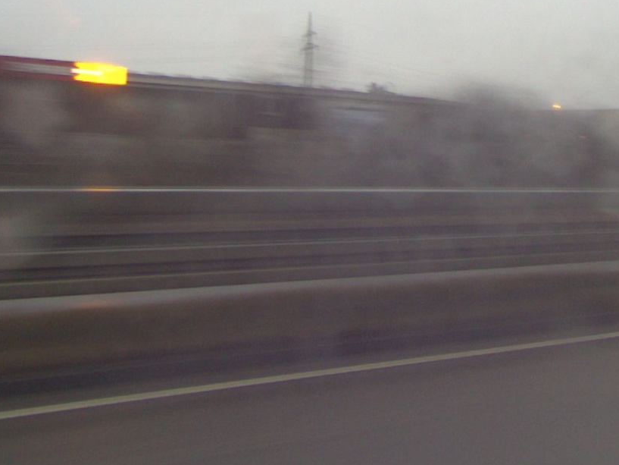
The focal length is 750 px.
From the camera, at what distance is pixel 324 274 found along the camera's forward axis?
645cm

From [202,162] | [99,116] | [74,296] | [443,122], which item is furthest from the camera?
[443,122]

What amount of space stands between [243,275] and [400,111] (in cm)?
2134

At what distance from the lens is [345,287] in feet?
25.2

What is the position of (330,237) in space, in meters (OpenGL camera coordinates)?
(0.21, -0.04, -7.01)

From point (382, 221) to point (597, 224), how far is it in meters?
2.71

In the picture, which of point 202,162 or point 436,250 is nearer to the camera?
point 436,250

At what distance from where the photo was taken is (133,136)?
22.0m

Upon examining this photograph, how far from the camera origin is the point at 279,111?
23.7 meters

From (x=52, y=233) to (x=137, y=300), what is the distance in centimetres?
88

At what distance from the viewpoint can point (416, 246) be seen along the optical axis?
677 cm

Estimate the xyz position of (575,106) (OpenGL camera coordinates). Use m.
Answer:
(10.55, 4.75, -28.38)

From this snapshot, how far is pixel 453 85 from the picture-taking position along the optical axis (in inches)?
995

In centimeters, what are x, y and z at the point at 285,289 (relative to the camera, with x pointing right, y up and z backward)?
(-22, -52, -744)

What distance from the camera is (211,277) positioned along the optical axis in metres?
6.05

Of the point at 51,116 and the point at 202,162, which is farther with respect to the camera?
the point at 202,162

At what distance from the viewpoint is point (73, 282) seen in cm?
562

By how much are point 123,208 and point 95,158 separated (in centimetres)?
1533

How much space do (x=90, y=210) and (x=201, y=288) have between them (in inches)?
47.6

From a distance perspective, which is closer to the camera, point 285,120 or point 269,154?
point 269,154

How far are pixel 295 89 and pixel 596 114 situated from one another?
39.9 feet

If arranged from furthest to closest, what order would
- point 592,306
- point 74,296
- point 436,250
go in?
point 592,306
point 436,250
point 74,296

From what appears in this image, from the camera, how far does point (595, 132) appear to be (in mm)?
27521
